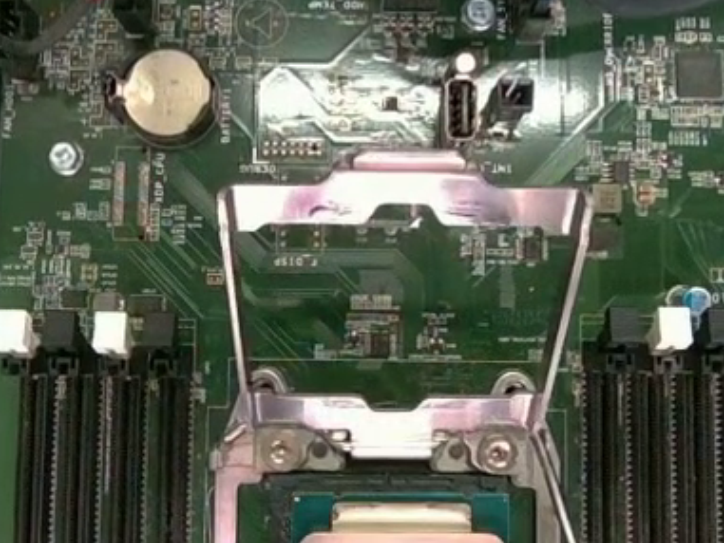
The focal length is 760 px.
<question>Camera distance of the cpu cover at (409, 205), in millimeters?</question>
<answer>About 176 millimeters.</answer>
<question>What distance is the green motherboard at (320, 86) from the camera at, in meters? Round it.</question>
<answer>About 0.17 meters.</answer>
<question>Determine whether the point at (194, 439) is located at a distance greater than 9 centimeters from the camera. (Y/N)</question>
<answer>Y.</answer>
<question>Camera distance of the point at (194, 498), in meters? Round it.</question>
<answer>About 0.16 meters.</answer>
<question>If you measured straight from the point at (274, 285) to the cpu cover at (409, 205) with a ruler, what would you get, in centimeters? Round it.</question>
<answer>About 4 centimeters.</answer>
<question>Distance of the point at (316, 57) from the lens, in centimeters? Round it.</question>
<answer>About 18 centimeters.</answer>
